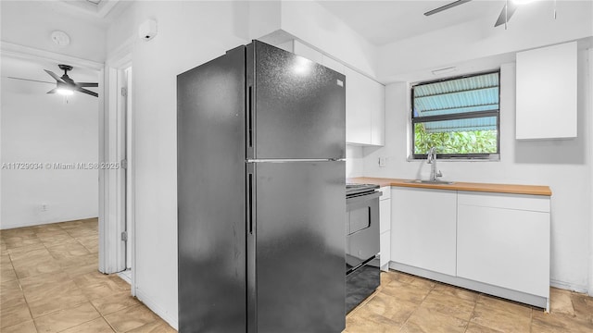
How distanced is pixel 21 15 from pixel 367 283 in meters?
3.55

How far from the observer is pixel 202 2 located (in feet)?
6.24

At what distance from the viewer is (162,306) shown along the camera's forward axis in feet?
6.62

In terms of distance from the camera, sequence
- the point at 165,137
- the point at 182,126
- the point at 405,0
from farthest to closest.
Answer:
1. the point at 405,0
2. the point at 165,137
3. the point at 182,126

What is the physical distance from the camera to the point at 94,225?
4.96 metres

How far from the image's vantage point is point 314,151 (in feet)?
4.95

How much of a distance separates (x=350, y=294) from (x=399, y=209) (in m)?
1.10

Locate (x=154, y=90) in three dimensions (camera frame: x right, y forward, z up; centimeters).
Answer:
(-104, 206, 56)

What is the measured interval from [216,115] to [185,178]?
0.48 meters

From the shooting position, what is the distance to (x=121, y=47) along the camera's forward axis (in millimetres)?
2455

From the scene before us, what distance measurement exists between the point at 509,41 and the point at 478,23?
33 cm

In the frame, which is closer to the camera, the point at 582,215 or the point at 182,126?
the point at 182,126

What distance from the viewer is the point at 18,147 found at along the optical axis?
476cm

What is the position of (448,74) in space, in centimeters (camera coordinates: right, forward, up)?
(171, 315, 103)

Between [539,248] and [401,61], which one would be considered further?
[401,61]

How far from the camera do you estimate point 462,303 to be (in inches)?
88.7

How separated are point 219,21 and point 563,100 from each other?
9.14 feet

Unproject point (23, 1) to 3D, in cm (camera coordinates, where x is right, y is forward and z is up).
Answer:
(-220, 227, 133)

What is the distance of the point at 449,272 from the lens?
8.36ft

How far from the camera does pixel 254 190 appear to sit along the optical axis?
1.20 meters

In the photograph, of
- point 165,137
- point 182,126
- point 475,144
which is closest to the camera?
point 182,126

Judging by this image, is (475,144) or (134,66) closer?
(134,66)

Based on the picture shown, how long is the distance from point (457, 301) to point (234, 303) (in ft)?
6.40
